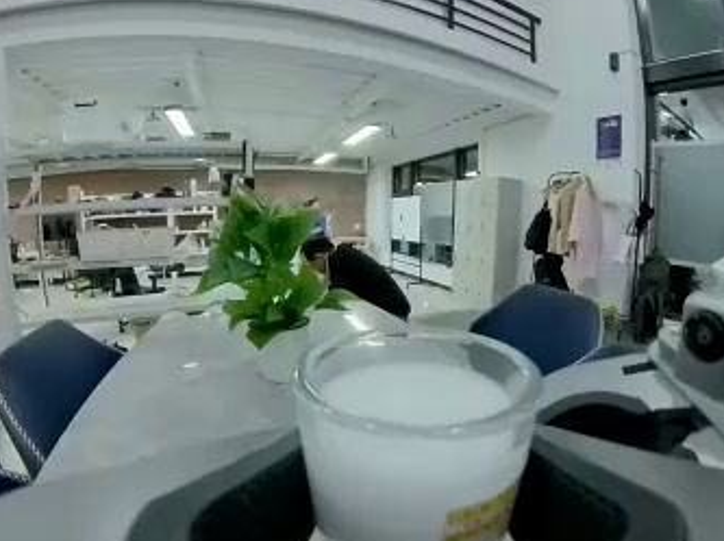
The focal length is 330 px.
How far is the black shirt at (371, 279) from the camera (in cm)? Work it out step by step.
Actual size: about 55.2 cm
Endpoints: (328, 261), (406, 295)
Size in the image = sqrt((406 - 328)^2 + (295 - 261)^2) = 85 px
Distance = focal length * actual size / size in the image = 330 * 55.2 / 85 = 214.3 cm
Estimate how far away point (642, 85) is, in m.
2.77
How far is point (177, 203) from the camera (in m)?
2.07
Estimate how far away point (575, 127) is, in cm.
340.0
